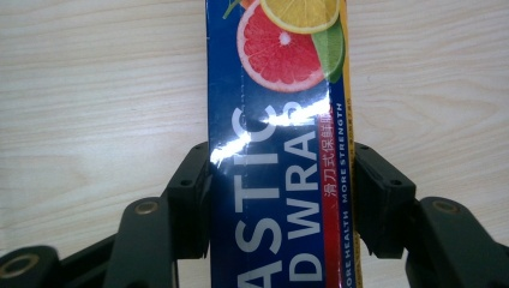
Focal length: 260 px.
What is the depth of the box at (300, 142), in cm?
7.6
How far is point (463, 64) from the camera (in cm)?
21.3
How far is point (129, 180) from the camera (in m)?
0.178
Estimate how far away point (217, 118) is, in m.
0.078
